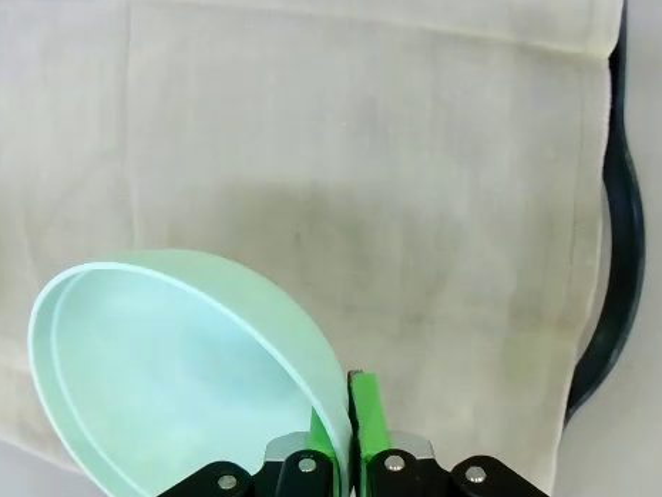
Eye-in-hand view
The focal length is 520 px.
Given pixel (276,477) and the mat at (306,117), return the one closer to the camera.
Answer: pixel (276,477)
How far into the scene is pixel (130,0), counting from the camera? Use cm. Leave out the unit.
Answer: 19.4
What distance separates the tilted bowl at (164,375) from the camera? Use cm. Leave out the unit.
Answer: 16.8
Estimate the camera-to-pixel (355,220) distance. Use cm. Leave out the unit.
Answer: 20.3
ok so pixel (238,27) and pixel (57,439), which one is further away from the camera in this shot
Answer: pixel (57,439)
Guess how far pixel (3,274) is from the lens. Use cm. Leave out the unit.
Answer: 26.0
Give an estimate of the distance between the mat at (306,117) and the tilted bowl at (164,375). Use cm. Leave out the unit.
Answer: 10.9
